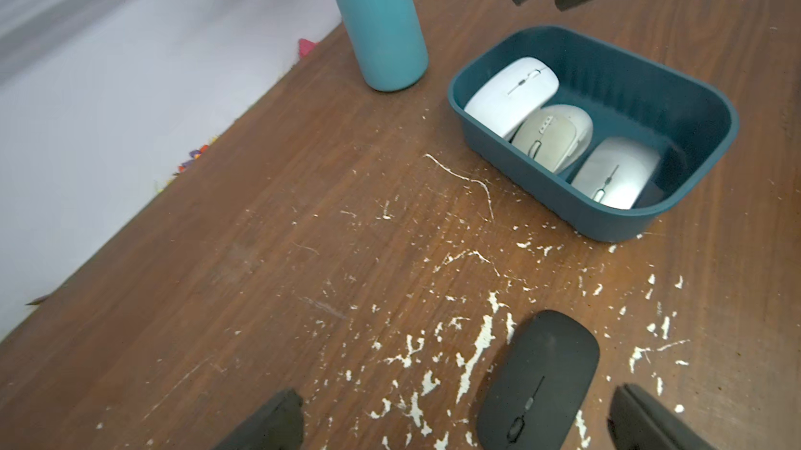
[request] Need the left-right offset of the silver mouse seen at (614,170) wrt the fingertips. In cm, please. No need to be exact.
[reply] right: 15 cm
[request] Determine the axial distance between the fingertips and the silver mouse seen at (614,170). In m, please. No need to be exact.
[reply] around 0.22 m
